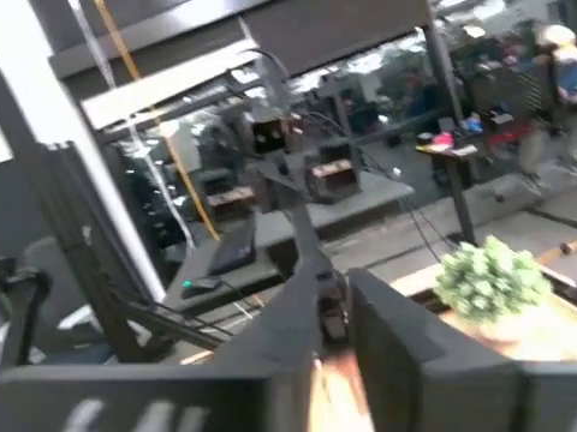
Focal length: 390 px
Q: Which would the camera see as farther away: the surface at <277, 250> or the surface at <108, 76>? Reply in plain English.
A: Of the surface at <277, 250> and the surface at <108, 76>, the camera is farther from the surface at <108, 76>.
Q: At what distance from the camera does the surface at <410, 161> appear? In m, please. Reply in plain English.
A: The distance between the lens and the surface at <410, 161> is 3.66 m.
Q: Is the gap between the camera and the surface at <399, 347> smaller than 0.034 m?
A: No
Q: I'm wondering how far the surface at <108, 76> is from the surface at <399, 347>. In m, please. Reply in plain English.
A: The vector from the surface at <399, 347> to the surface at <108, 76> has a length of 3.76 m.
